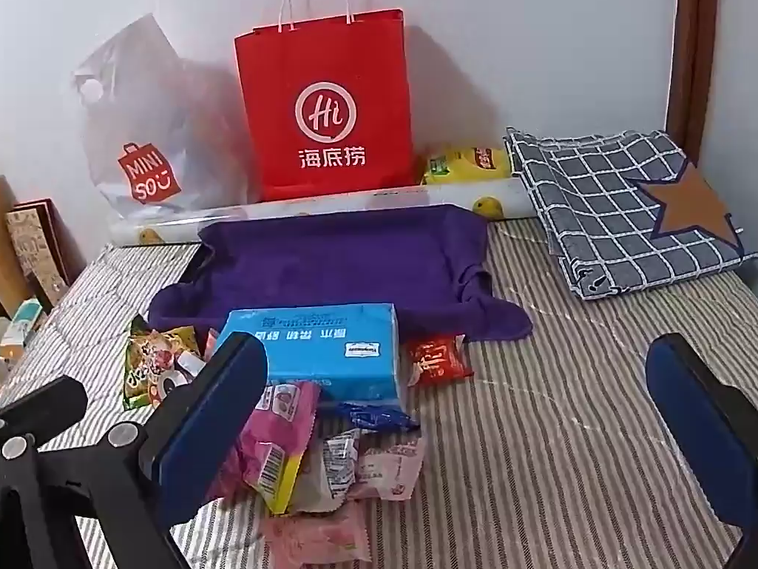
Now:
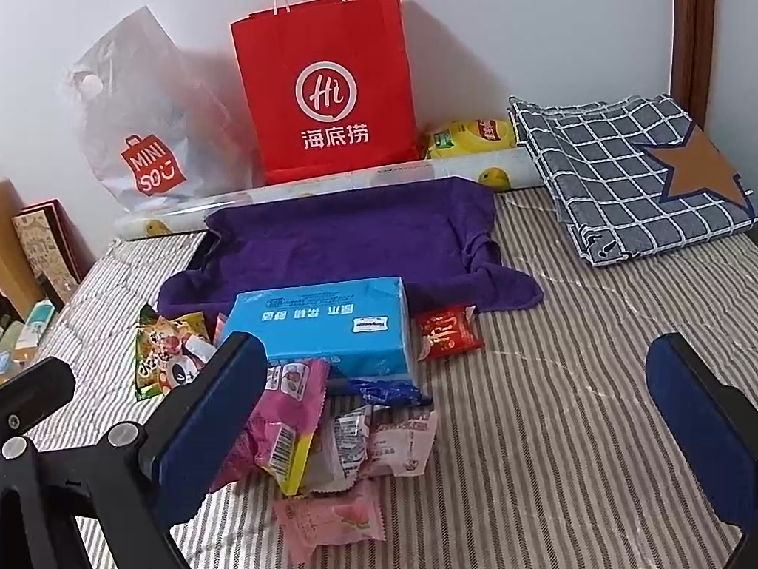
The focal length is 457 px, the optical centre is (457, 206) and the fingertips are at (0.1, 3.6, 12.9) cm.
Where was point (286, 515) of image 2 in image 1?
[273, 533]
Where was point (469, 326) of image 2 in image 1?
[458, 355]
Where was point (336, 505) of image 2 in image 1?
[322, 525]
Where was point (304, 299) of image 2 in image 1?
[297, 320]
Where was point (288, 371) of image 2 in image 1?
[279, 391]
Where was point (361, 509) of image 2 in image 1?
[347, 530]
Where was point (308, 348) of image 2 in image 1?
[300, 370]
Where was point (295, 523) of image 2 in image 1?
[282, 541]
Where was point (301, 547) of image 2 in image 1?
[287, 565]
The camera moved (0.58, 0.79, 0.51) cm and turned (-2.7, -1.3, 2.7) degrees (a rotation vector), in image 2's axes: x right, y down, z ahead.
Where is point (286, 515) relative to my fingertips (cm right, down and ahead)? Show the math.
Same point in image 1: (273, 533)
Lens distortion: too large to triangulate
Depth ≈ 23.4 cm
Right of the camera ≈ -11.2 cm
Down from the camera ≈ 20.3 cm
Offset = (right, down, depth) − fingertips = (-11.2, 20.3, 23.4) − (0.1, 3.6, 12.9) = (-11.3, 16.7, 10.5) cm
Between the fingers? no
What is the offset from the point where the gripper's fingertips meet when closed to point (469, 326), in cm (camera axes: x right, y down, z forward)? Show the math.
Same point in image 1: (458, 355)
Lens distortion: small
Without the rotation = (458, 355) rotated by (2.7, 1.3, -2.7) degrees = (475, 331)
Parallax in x = 475 − 469 = 6 px, too small to triangulate
Depth ≈ 37.6 cm
Right of the camera ≈ 1.0 cm
Down from the camera ≈ 10.1 cm
Offset = (right, down, depth) − fingertips = (1.0, 10.1, 37.6) − (0.1, 3.6, 12.9) = (0.9, 6.5, 24.7) cm
Between the fingers? no
